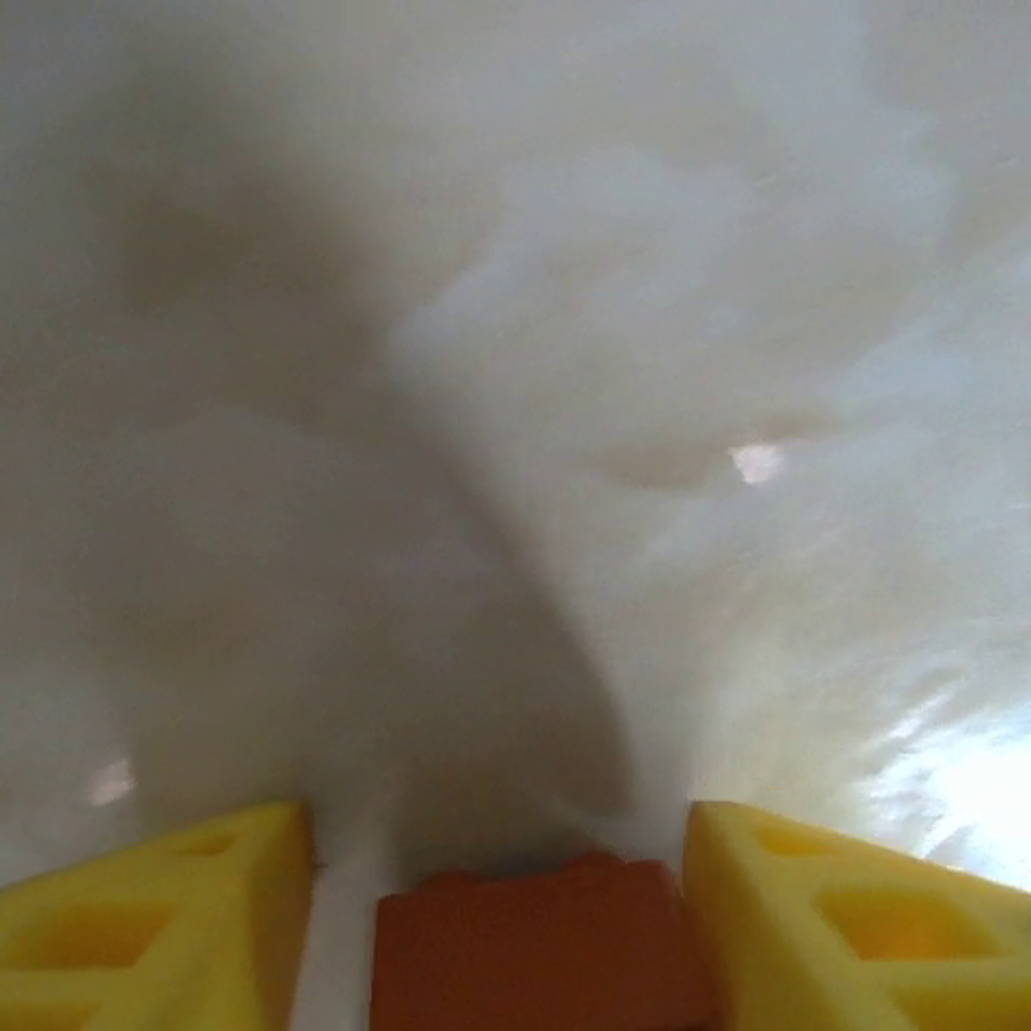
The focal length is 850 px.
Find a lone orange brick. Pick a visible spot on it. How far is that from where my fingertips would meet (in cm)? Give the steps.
Where the fingertips would meet: pixel (497, 843), depth ≈ 9.3 cm
Lone orange brick: pixel (540, 946), depth ≈ 7.9 cm
Ahead = object depth - fingertip depth = 7.9 - 9.3 = -1.4 cm
Right of the fingertips ≈ 0.4 cm
Down from the fingertips ≈ 0.4 cm
Total distance = √(ahead² + right² + down²) = √((-1.4)² + 0.4² + 0.4²) = 1.5 cm
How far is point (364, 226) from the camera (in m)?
0.069
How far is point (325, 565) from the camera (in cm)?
8.0
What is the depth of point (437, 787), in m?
0.091
